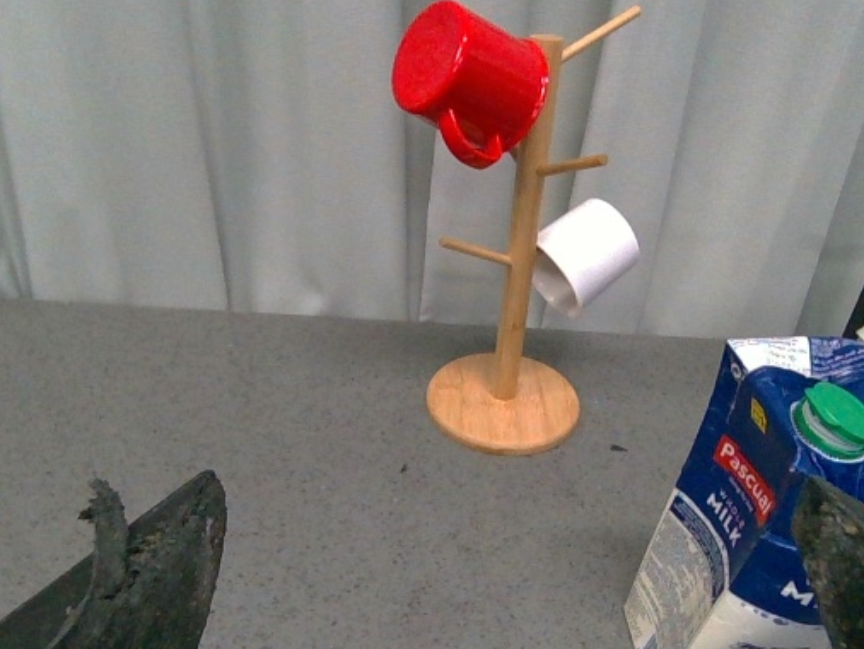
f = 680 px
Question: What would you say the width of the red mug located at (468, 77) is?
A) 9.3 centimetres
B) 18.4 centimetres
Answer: A

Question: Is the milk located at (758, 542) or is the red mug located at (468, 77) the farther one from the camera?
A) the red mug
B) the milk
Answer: A

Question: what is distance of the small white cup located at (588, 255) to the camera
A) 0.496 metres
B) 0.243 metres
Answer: A

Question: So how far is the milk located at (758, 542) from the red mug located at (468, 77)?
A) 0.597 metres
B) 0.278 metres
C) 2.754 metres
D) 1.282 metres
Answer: B

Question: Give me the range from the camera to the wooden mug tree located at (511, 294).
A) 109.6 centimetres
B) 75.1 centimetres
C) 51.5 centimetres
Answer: C

